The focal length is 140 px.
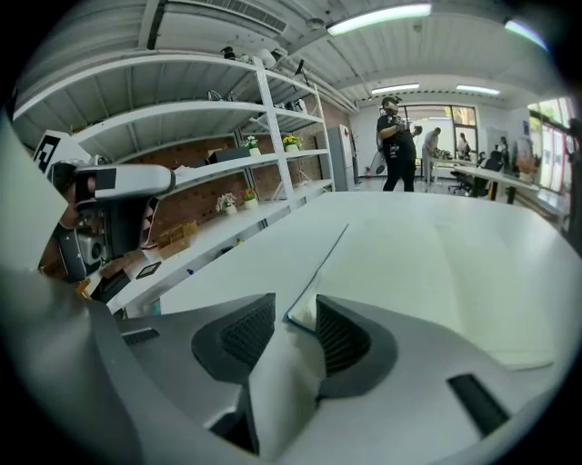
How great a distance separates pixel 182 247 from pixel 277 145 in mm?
1034

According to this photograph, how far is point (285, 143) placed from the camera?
1.226 metres

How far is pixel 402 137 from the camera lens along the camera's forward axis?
1190 mm

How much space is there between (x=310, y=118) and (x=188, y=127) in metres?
1.256

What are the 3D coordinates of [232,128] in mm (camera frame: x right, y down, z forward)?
(-602, -998, 1110)

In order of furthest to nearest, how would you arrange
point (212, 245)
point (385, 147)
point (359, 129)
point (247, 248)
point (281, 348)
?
point (359, 129), point (385, 147), point (212, 245), point (247, 248), point (281, 348)

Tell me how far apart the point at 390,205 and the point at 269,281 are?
33.6 cm

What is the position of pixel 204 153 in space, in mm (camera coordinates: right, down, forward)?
(-893, -765, 1128)

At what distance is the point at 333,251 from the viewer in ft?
0.655

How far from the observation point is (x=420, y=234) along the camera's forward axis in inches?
6.97

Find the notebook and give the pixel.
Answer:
(436, 272)

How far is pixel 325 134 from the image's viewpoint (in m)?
1.619

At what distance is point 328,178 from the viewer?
8.731 ft

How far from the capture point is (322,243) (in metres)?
0.224

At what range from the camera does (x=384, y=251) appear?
0.171m

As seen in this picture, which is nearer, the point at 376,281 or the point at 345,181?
the point at 376,281

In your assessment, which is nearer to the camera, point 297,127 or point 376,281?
point 376,281

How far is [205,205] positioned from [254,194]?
546 mm
